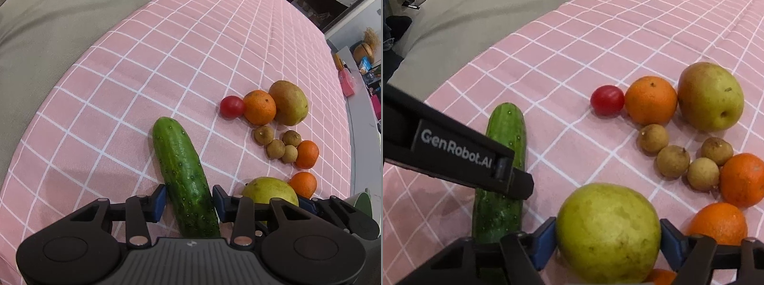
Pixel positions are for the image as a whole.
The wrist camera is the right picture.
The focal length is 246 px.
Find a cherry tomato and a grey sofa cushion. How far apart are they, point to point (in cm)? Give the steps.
Cherry tomato: pixel (607, 100), depth ≈ 21.2 cm
Grey sofa cushion: pixel (488, 2), depth ≈ 36.1 cm
Offset across the image ≈ 35.6 cm
Depth offset = 36.1 − 21.2 = 14.9 cm
Total distance = √(offset across the image² + depth offset²) = √(35.6² + 14.9²) = 38.6 cm
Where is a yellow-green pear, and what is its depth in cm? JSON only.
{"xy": [609, 233], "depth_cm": 10.5}
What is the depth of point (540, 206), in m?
0.18
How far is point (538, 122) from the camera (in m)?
0.22
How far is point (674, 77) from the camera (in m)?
0.26
